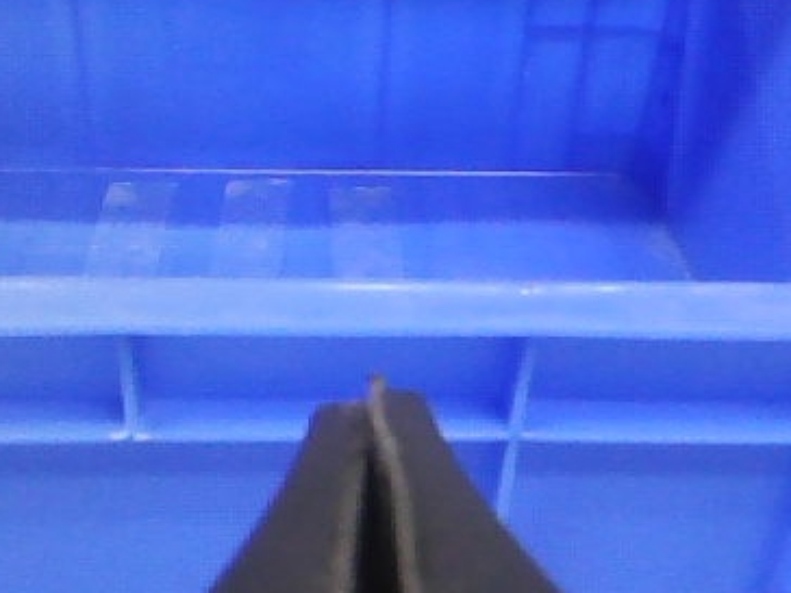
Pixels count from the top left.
(1) Is the empty blue box near (x=98, y=309) leftward or rightward of the gripper?
Solution: Left.
(2) Measured only along the gripper's pointing direction, how far away from the fingertips is the empty blue box near (x=98, y=309)? A rough figure will do.
Solution: ~0.06 m.
